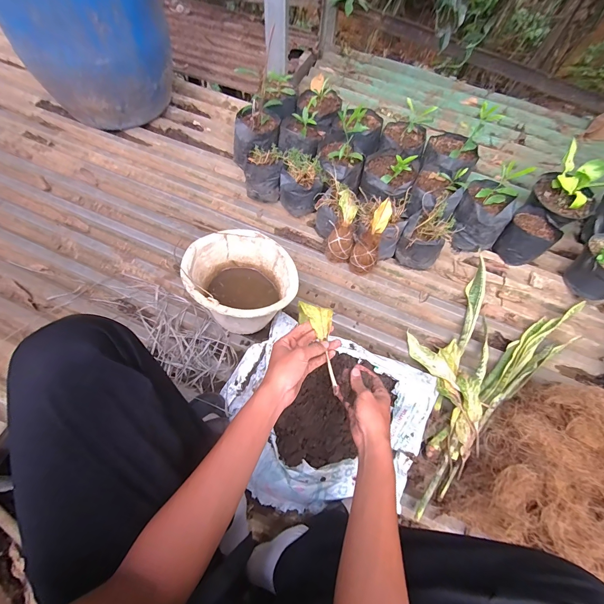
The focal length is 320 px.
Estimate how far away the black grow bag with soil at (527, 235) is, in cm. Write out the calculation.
Edges: (500, 258), (546, 213)
Actual size ≈ 19.4 cm
Size in the image = √((546 - 500)² + (258 - 213)²) = 64 px
Depth = focal length · actual size / size in the image = 320 · 19.4 / 64 = 97.0 cm
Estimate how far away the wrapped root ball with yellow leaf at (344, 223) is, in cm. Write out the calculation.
Edges: (351, 191), (334, 263)
Actual size ≈ 20.6 cm
Size in the image = √((351 - 334)² + (263 - 191)²) = 74 px
Depth = focal length · actual size / size in the image = 320 · 20.6 / 74 = 89.1 cm
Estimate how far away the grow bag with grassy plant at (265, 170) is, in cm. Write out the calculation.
Edges: (272, 144), (267, 203)
Actual size ≈ 18.4 cm
Size in the image = √((272 - 267)² + (203 - 144)²) = 59 px
Depth = focal length · actual size / size in the image = 320 · 18.4 / 59 = 99.8 cm
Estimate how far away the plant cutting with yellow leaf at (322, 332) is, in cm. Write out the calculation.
Edges: (328, 308), (335, 395)
Actual size ≈ 14.4 cm
Size in the image = √((335 - 328)² + (395 - 308)²) = 87 px
Depth = focal length · actual size / size in the image = 320 · 14.4 / 87 = 53.0 cm
